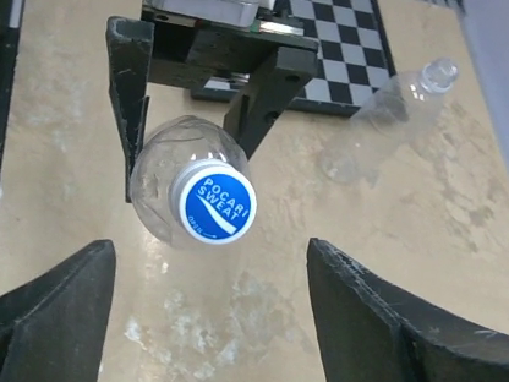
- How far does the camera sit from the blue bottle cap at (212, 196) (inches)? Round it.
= 7
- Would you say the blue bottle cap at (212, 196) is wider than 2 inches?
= no
